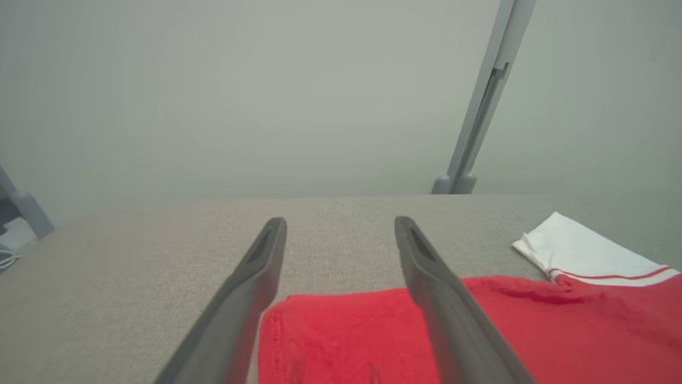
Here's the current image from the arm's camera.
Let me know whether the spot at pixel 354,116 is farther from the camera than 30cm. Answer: Yes
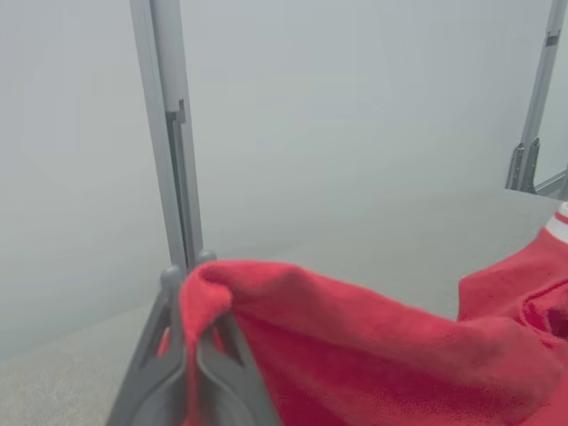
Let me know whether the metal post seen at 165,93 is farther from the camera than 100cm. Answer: No
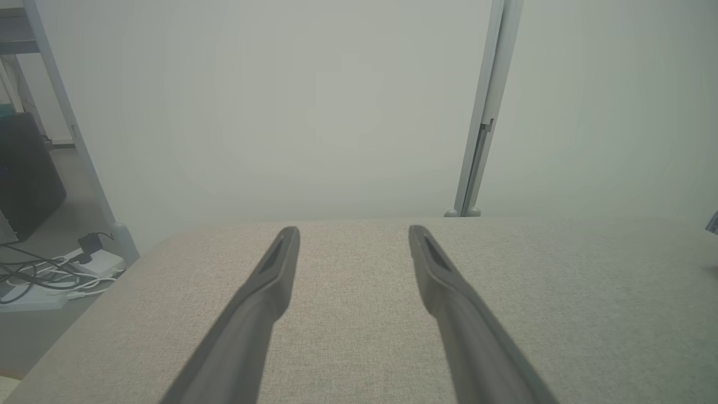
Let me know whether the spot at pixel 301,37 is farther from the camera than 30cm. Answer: Yes
